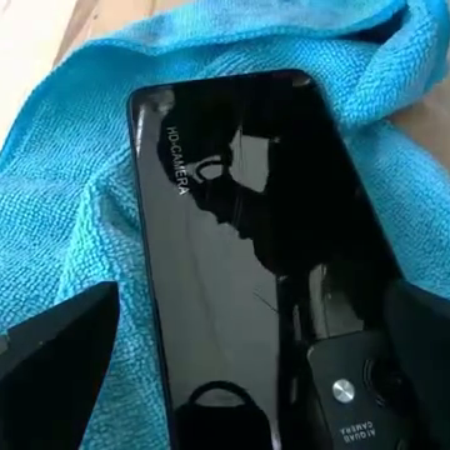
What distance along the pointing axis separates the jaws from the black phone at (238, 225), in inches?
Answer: 0.7in
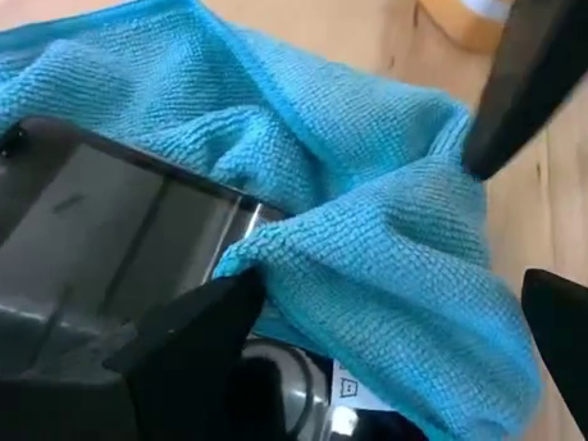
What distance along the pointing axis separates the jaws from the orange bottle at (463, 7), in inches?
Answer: 5.3in
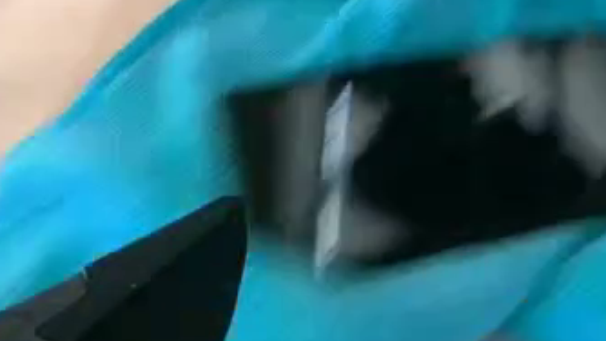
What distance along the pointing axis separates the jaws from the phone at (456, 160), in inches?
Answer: 3.2in
